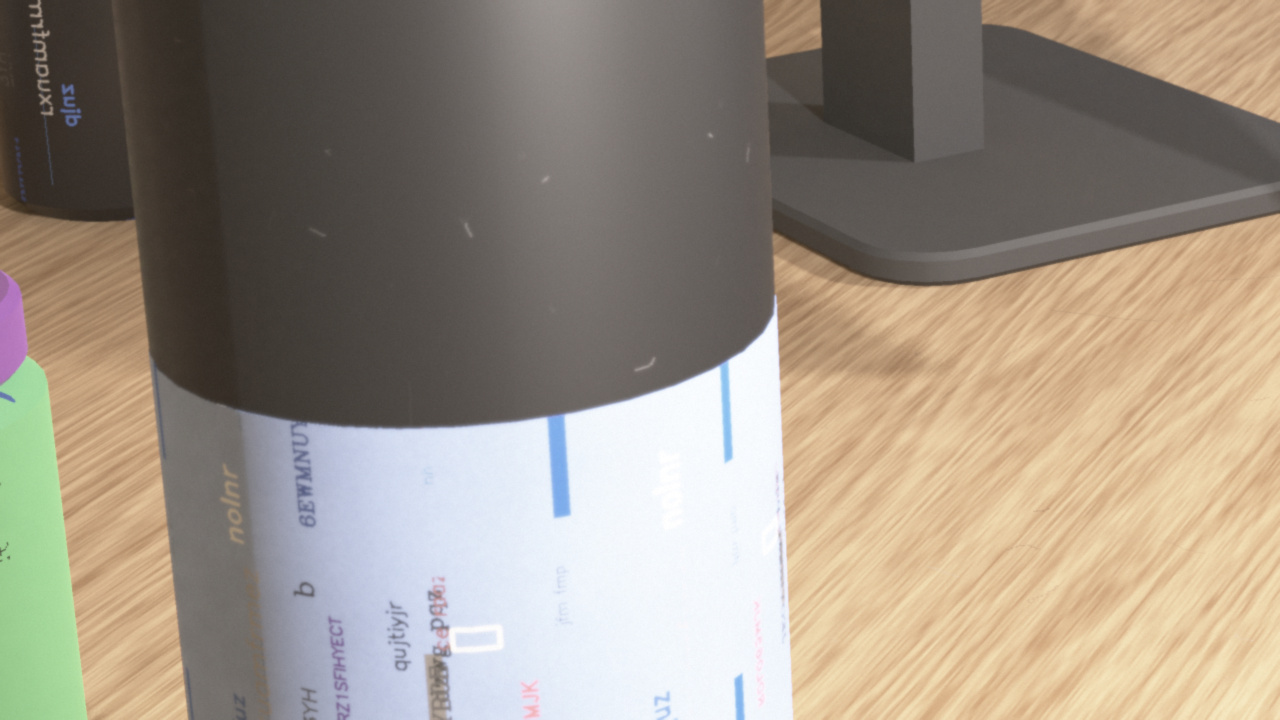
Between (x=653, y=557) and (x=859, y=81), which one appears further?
(x=859, y=81)

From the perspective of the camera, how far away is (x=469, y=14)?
16.38 inches

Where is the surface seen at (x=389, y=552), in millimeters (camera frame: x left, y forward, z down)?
(33, 441, 25)

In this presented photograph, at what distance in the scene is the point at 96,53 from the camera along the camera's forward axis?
102.5cm

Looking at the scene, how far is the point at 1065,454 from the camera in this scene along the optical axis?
2.718 ft

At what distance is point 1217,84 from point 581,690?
0.724 meters

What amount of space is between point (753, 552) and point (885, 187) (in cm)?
55.2

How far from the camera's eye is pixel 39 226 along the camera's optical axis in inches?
41.30

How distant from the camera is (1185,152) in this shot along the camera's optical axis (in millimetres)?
1026

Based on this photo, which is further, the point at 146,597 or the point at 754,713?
the point at 146,597

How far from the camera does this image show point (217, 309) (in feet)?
1.446

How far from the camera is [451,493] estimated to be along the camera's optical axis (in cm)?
43.7

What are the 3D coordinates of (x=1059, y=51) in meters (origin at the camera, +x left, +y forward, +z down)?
(-0.142, 1.143, -0.104)

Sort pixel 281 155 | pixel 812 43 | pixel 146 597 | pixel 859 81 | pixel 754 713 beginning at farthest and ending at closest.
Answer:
pixel 812 43, pixel 859 81, pixel 146 597, pixel 754 713, pixel 281 155

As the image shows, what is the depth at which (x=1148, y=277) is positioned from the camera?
95.0 cm

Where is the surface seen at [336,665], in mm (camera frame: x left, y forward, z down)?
(40, 449, 41)

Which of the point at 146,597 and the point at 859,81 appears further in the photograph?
the point at 859,81

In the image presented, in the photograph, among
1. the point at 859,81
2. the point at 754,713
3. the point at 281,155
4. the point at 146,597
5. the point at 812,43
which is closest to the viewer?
the point at 281,155

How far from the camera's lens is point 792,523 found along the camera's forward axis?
797 millimetres

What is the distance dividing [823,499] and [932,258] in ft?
0.514

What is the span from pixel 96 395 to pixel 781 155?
24.7 centimetres

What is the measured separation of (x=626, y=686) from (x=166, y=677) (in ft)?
0.984

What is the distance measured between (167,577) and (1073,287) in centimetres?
29.0
